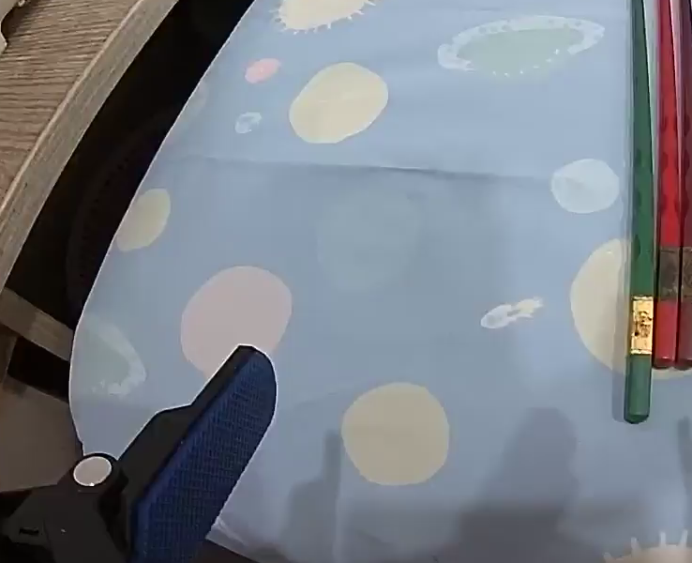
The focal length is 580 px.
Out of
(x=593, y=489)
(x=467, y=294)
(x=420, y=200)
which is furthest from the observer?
(x=420, y=200)

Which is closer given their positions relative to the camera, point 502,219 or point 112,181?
point 502,219

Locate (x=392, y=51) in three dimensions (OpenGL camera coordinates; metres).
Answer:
(0.019, 0.108, -0.257)

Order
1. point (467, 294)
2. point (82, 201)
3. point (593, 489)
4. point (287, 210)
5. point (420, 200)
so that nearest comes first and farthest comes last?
1. point (593, 489)
2. point (467, 294)
3. point (420, 200)
4. point (287, 210)
5. point (82, 201)

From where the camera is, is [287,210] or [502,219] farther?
[287,210]

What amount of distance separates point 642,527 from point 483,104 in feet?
0.560

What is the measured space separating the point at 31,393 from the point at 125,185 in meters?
0.347

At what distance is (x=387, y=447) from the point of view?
17.9 cm

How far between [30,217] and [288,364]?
127 mm

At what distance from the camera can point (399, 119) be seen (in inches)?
9.30

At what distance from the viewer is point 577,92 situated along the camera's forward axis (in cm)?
20.9

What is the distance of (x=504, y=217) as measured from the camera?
199 millimetres

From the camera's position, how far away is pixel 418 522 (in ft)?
0.544

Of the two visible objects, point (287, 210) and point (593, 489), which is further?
point (287, 210)

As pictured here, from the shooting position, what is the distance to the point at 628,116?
0.642 feet

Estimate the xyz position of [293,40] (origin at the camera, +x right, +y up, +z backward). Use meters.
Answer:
(-0.033, 0.124, -0.288)

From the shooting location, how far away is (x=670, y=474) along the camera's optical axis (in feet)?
0.465

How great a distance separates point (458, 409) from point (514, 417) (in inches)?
0.69

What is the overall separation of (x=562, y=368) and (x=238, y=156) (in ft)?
0.562

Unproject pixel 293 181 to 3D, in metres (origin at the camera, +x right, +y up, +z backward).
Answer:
(-0.023, 0.041, -0.243)

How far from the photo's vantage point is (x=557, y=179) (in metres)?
0.196

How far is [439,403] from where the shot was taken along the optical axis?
0.179 m

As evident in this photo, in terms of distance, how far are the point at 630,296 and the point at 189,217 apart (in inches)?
7.36
